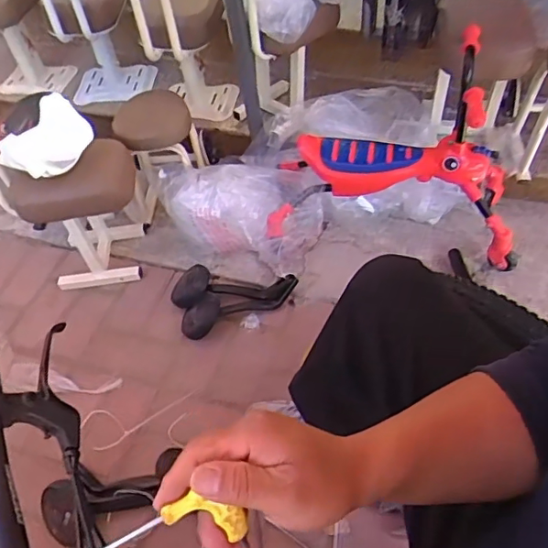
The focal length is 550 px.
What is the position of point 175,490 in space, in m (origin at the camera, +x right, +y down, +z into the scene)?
(-0.065, 0.143, 0.359)

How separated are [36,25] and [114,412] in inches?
45.59

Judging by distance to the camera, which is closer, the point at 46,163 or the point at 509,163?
the point at 46,163

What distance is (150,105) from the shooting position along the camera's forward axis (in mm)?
1283

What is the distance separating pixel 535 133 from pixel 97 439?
3.855 feet

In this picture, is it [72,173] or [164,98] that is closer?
[72,173]

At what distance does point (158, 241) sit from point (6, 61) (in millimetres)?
954

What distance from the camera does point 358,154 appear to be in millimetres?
1220

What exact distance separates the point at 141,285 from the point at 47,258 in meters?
0.299

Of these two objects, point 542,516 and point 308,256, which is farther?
point 308,256

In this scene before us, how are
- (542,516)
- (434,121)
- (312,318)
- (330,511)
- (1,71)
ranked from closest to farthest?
(330,511) < (542,516) < (312,318) < (434,121) < (1,71)

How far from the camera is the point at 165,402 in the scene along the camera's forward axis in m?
1.113

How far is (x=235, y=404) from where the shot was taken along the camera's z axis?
1108 mm

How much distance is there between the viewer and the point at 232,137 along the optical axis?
1492 mm

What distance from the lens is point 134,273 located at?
4.349 ft

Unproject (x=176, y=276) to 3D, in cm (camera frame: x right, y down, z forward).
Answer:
(-23.6, 0.6, 132.1)

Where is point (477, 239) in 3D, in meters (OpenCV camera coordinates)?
(0.487, -0.082, 1.304)

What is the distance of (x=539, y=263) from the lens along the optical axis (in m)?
1.249

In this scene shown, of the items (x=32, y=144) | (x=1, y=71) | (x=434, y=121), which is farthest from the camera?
(x=1, y=71)

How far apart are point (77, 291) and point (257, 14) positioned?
0.757m

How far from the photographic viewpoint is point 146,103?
1.290 metres

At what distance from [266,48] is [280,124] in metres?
0.204

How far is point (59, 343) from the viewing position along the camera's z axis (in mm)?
1207
